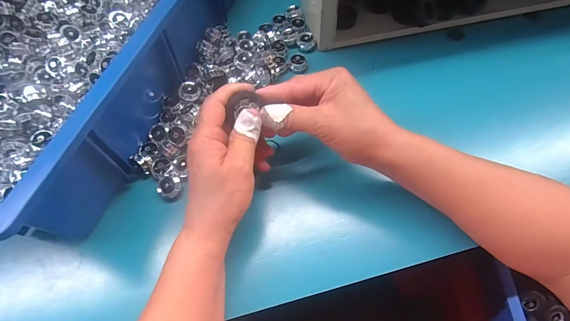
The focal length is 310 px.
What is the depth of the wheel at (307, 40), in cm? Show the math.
Opposite edges: (301, 33), (310, 50)
True size ≈ 2.6 cm
Size in the image = √((310 − 301)² + (50 − 33)²) = 19 px
Depth = focal length × true size ÷ size in the image = 310 × 2.6 ÷ 19 = 42.4 cm
